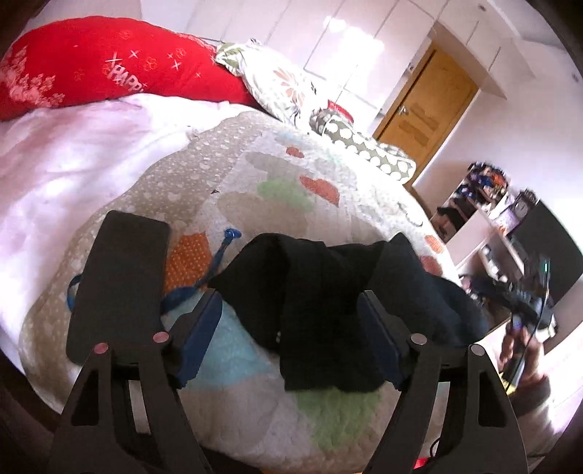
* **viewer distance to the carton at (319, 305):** not found
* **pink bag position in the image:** no pink bag visible
* **camera-to-point (239, 372) distance:** 151 mm
* **far object point (426, 115) vs point (225, 132):** point (426, 115)
* **patterned quilted bedspread (x, y):** (273, 174)
